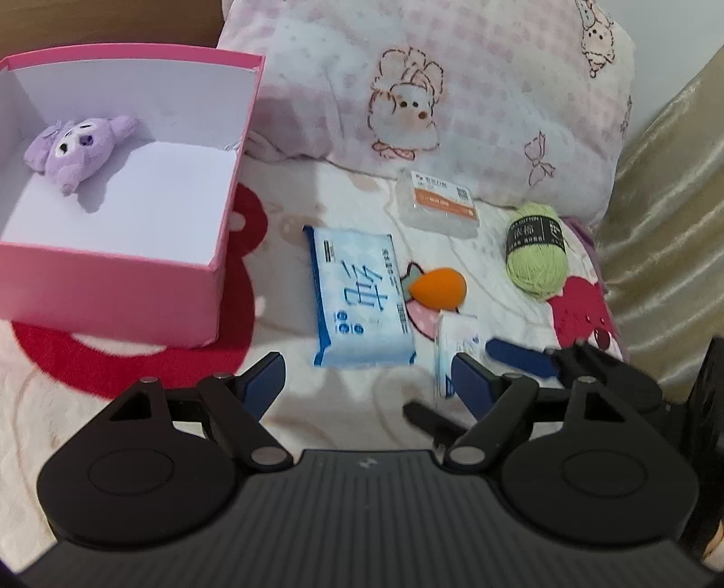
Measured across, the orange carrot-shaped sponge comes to 3.5cm.
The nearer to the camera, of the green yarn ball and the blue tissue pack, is the blue tissue pack.
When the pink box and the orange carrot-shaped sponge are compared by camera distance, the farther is the orange carrot-shaped sponge.
